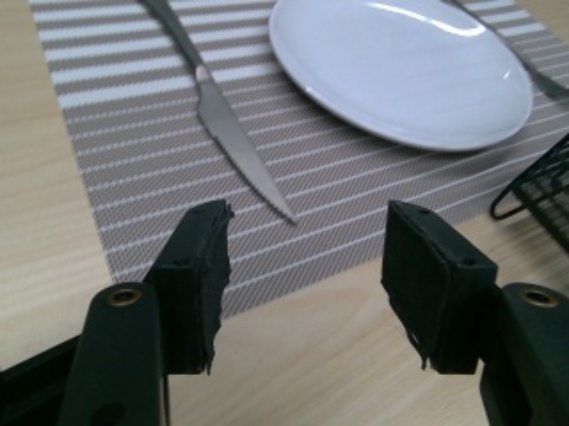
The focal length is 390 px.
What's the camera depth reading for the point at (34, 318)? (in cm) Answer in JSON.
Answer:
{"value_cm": 15.6}
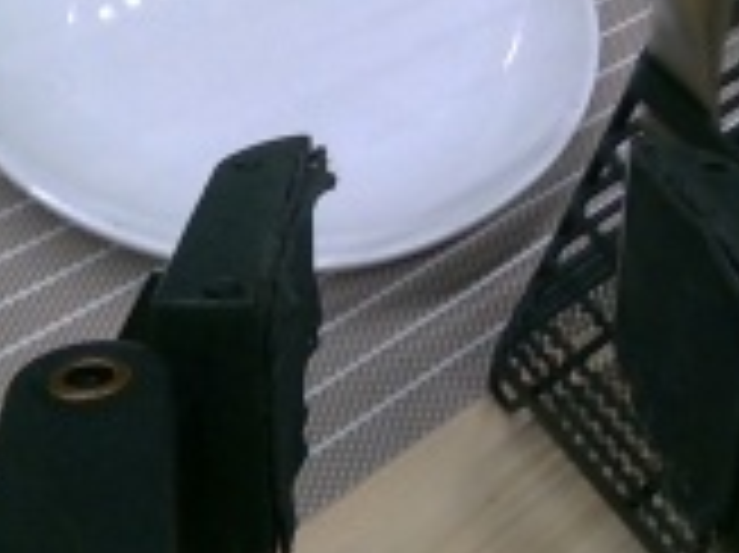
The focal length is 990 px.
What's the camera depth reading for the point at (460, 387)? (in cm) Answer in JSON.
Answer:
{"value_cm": 25.5}
